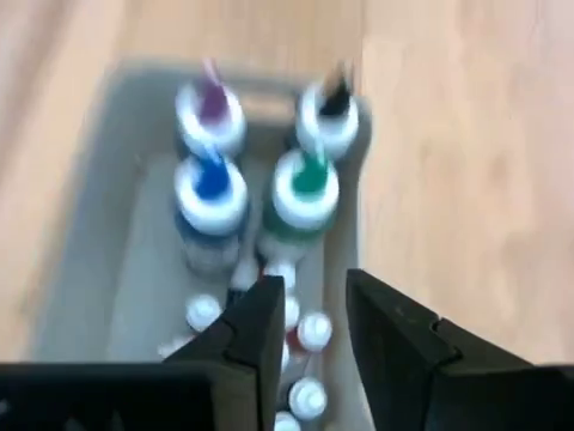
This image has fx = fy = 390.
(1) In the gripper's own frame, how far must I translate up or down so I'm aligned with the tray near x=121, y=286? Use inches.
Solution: 2.5 in down
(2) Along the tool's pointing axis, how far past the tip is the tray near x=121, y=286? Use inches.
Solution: 4.0 in
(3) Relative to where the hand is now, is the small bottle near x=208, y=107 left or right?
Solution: Left
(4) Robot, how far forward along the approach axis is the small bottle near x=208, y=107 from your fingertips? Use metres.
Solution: 0.062 m
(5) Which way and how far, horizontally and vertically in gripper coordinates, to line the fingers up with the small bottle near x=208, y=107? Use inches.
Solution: 1.5 in left, then 1.7 in up
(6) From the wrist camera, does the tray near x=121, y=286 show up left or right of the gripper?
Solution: Left
